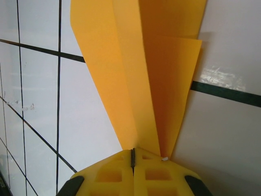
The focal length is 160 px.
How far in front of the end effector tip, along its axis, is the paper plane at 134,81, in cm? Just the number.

1.1

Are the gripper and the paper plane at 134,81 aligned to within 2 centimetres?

no

